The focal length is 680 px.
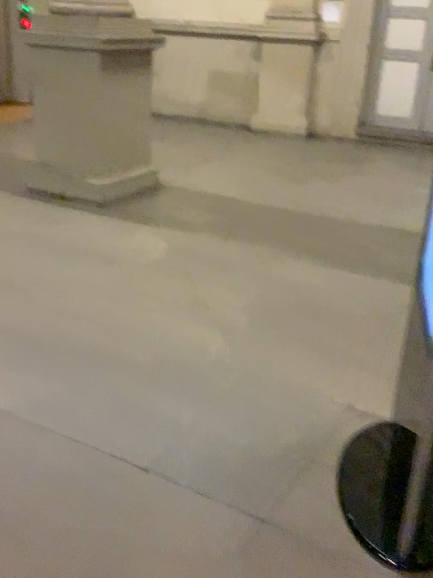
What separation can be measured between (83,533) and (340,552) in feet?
2.65

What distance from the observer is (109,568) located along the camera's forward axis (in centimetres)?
205

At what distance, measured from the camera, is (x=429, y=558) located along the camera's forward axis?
7.08ft

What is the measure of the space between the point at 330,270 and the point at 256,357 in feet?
4.56

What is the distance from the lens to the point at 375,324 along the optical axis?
3.78 metres

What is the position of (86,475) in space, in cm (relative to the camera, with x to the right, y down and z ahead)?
(-46, 66, 244)

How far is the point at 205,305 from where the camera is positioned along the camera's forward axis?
3916 mm

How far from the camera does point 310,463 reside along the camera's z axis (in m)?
2.60

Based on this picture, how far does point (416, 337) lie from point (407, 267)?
119 centimetres

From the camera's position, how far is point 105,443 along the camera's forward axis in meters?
2.62

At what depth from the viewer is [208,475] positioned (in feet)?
8.17

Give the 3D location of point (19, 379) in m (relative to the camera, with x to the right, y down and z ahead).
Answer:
(-0.88, 0.40, 3.03)

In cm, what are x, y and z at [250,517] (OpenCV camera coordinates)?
(11, 76, 230)

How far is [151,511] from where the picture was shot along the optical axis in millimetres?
2294

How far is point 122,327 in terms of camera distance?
3.58m

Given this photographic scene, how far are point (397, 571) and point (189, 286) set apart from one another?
2343mm
